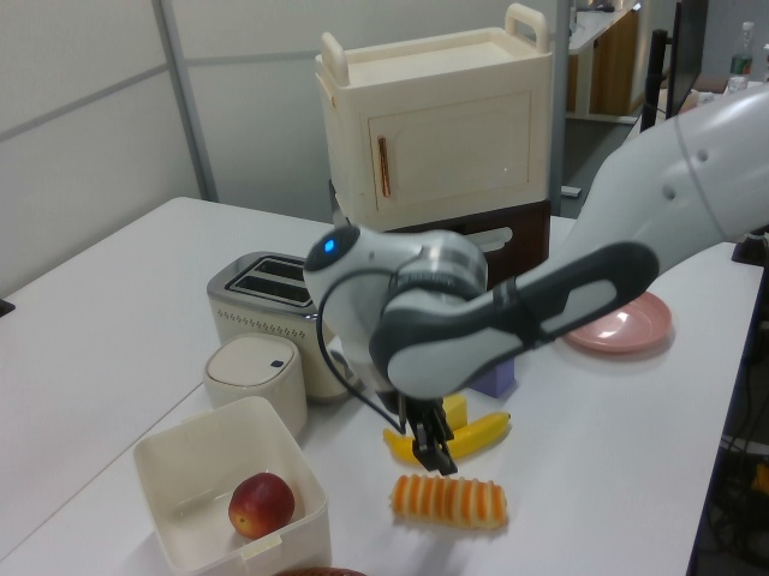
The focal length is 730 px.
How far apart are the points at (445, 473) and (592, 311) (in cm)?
37.3
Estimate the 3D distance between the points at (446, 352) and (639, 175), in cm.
21.1
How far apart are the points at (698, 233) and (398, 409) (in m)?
0.385
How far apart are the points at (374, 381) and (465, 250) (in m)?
0.181
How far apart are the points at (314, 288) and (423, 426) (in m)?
0.229
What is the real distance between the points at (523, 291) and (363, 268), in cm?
17.4
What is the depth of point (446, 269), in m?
0.682
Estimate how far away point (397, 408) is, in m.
0.823
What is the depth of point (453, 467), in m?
0.894
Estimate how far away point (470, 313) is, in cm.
61.7
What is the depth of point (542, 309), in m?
0.593
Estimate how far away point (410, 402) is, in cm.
81.4
